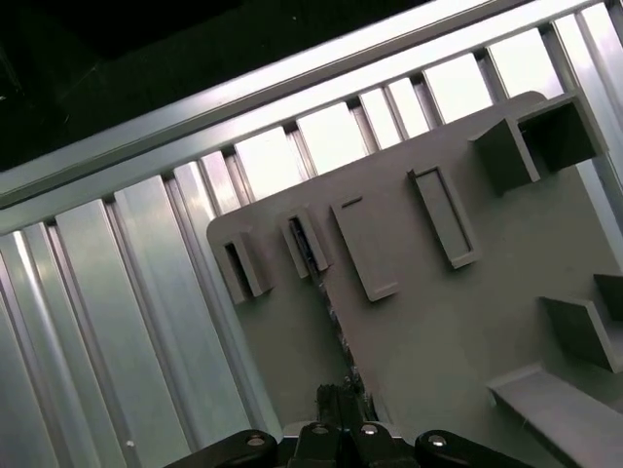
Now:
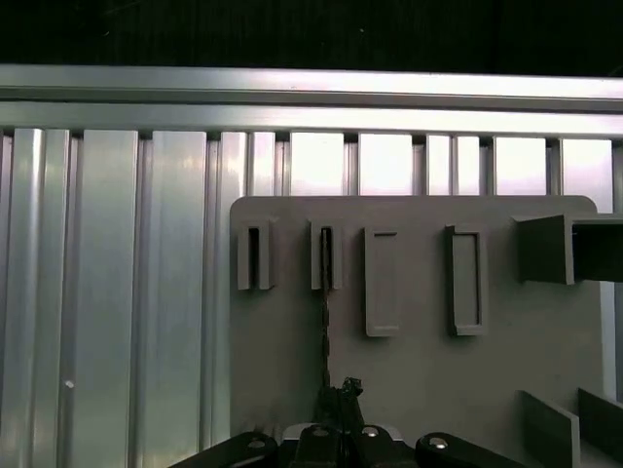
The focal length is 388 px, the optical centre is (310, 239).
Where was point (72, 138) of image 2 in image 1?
[49, 228]
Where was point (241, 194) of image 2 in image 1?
[212, 217]
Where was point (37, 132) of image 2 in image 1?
[16, 234]
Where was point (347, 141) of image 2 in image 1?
[289, 131]
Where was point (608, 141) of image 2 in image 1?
[535, 29]
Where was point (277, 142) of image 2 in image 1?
[227, 158]
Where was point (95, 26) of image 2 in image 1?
[54, 117]
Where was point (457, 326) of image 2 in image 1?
[451, 260]
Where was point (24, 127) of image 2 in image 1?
[4, 234]
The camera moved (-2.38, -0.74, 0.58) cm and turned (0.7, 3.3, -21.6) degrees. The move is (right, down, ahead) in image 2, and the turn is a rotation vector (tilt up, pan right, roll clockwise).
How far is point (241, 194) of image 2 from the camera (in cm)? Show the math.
Match in image 1: (212, 217)
Lens distortion: small
Corrected for the turn = (212, 217) rotated by (-0.7, -3.3, 21.6) degrees = (203, 182)
Shift in x = 203 - 241 = -38 px
Pixels from centre = 203 - 310 = -107 px
Depth = (focal length * move right - pixels from centre * move ahead) / shift = (388 * (-2.38) - (-107) * 0.58) / (-38) = (-923.44 - (-62.06)) / (-38) = -861.38 / (-38) = 22.7 cm
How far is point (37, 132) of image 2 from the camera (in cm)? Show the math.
Match in image 1: (16, 234)
Lens distortion: small
Corrected for the turn = (16, 234) rotated by (-0.7, -3.3, 21.6) degrees = (3, 122)
Shift in x = 3 - 37 = -34 px
Pixels from centre = 3 - 310 = -307 px
Depth = (focal length * move right - pixels from centre * move ahead) / shift = (388 * (-2.38) - (-307) * 0.58) / (-34) = (-923.44 - (-178.06)) / (-34) = -745.38 / (-34) = 21.9 cm
